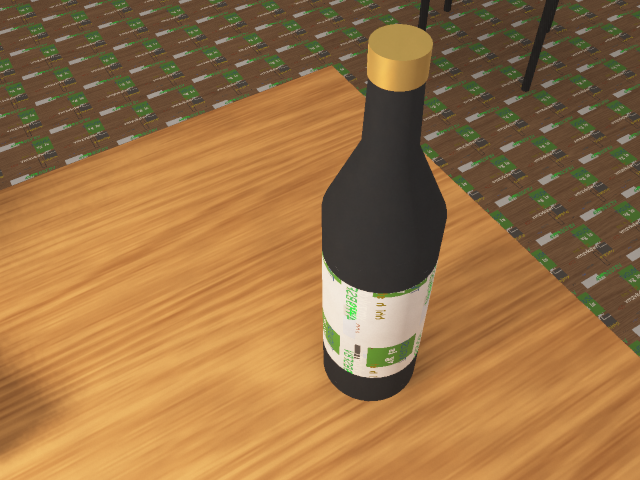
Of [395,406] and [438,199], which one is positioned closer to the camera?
[438,199]

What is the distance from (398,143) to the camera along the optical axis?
0.325m

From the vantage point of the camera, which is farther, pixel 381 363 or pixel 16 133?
pixel 16 133

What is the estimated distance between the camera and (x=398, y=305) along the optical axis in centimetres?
40.1

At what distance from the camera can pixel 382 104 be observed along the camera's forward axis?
0.309 meters

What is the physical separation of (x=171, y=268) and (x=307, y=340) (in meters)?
0.149

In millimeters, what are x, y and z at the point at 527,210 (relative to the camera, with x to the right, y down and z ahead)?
(588, -84, 1800)

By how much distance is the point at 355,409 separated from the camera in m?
0.501

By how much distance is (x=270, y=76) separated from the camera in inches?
87.00

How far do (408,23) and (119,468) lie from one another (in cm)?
223.2

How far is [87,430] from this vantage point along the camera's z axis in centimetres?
49.2

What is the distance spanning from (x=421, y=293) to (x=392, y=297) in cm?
2.4

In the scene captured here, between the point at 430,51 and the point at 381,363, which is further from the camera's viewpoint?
the point at 381,363

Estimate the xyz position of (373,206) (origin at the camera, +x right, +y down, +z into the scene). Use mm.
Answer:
(29, -18, 349)

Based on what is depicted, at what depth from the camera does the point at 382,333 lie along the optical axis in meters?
0.425

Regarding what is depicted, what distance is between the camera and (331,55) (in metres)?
2.285

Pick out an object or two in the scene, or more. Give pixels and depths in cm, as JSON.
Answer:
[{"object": "bottle", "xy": [382, 228], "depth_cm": 35.3}]

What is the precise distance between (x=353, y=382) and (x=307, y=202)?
0.218 metres
